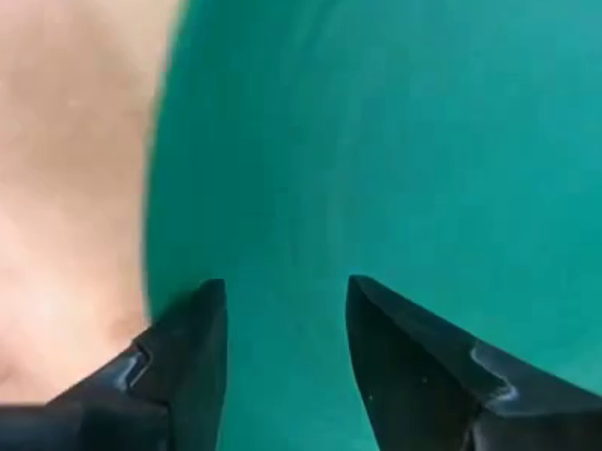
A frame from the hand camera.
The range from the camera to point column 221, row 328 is 86 mm.
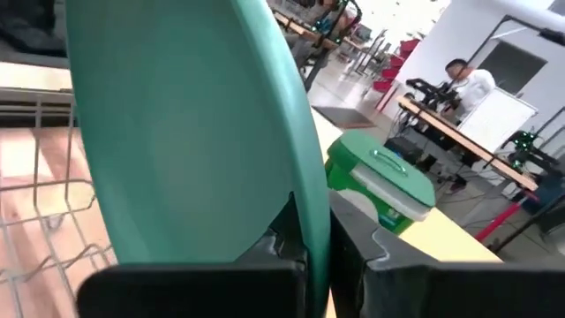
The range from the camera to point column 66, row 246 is 304 mm.
